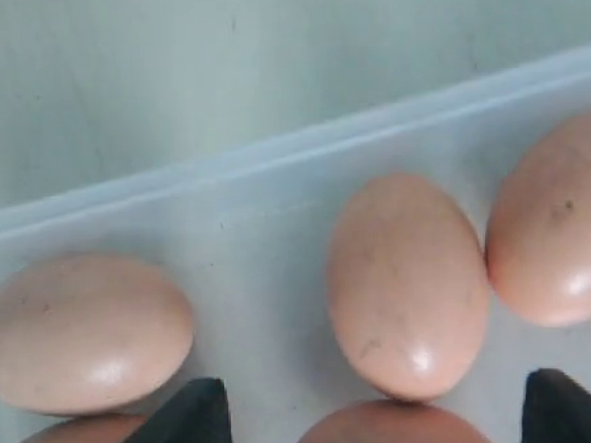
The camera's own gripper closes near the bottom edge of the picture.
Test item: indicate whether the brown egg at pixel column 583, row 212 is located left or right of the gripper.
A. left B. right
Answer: B. right
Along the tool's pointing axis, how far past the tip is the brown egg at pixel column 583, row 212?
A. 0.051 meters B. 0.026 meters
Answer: A. 0.051 meters
